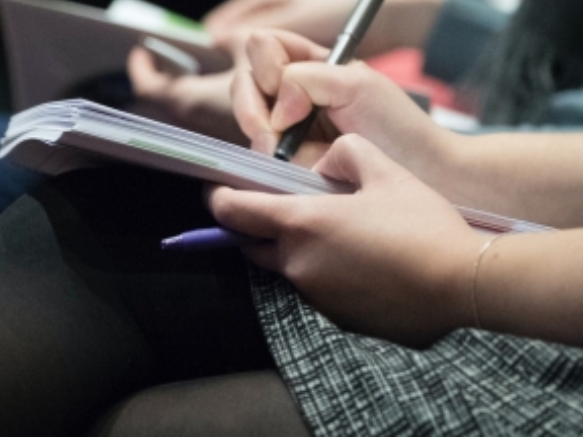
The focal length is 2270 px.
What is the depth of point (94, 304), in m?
1.212
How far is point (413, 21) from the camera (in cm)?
169.4
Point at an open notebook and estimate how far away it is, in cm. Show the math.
Location: (171, 152)
Edges: (9, 124), (547, 229)
Size in the image = sqrt((547 - 9)^2 + (229 - 124)^2) = 548 px
True size: about 29.0 cm
Distance from the camera = focal length * true size / size in the image = 2270 * 29.0 / 548 = 120.1 cm
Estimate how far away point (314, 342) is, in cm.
117.0
